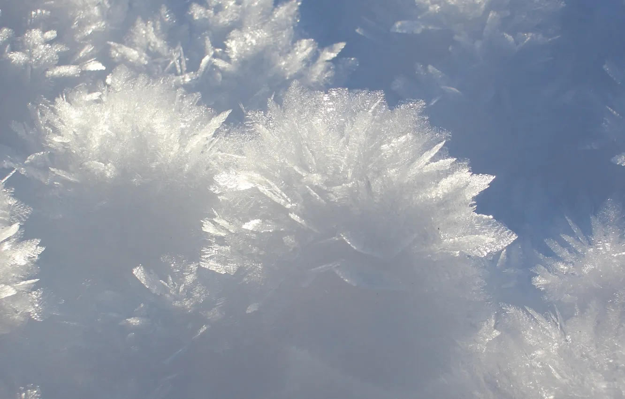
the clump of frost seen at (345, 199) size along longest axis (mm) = 48
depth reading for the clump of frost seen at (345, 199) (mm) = 112
